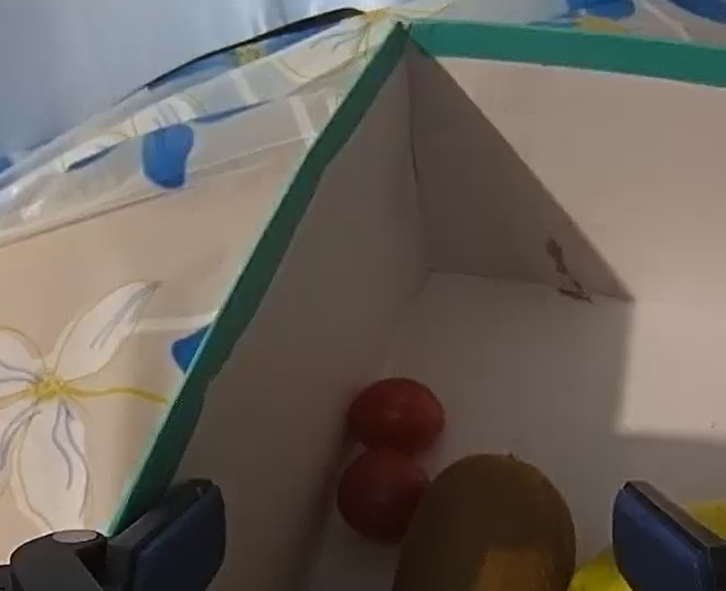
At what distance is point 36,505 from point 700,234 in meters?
0.24

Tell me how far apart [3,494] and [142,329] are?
8.3 cm

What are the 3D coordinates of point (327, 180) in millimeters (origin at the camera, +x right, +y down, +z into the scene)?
(-9, -28, 204)

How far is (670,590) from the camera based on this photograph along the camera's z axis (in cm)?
11.6

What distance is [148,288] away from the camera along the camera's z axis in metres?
0.32

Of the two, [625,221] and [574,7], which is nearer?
[625,221]

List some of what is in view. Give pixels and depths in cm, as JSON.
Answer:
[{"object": "kiwi", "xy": [482, 580], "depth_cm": 19.0}]

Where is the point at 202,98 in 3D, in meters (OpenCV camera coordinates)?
(-0.079, -0.095, 0.390)

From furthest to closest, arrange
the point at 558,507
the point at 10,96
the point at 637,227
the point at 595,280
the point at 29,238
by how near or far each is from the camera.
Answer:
the point at 10,96 > the point at 29,238 > the point at 595,280 > the point at 637,227 > the point at 558,507

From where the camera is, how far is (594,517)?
23.4cm

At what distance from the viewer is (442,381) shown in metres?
0.27

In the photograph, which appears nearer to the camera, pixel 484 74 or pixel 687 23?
pixel 484 74

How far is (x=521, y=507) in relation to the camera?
203mm

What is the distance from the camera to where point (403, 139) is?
9.96 inches

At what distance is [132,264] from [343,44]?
15.6 centimetres

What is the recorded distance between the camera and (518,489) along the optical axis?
0.21 meters

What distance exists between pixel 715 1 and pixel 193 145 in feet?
0.96

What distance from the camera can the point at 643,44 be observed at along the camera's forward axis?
0.21 metres
